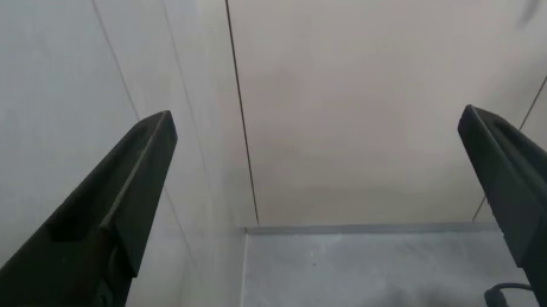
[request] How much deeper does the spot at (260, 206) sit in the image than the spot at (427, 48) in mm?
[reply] 271
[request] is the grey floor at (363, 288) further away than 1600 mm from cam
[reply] no
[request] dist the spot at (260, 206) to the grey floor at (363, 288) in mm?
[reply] 267
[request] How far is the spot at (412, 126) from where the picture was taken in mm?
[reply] 666
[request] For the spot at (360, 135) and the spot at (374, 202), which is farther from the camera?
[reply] spot at (374, 202)
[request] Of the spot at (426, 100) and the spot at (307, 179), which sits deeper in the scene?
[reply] spot at (307, 179)
